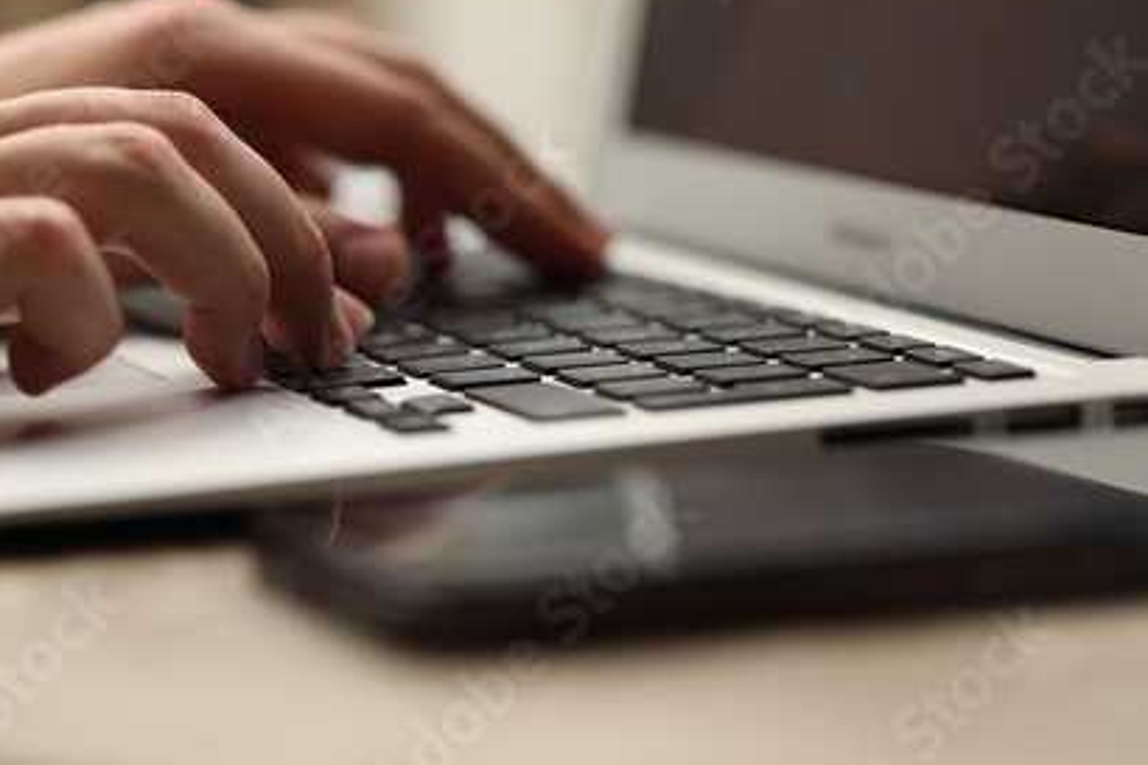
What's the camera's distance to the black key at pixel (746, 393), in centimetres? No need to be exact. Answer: around 49 cm
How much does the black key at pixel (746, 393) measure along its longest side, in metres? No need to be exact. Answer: around 0.03 m
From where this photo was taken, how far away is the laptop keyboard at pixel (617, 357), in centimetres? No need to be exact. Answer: around 53 cm
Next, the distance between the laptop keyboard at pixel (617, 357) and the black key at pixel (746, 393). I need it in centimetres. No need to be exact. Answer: around 4 cm
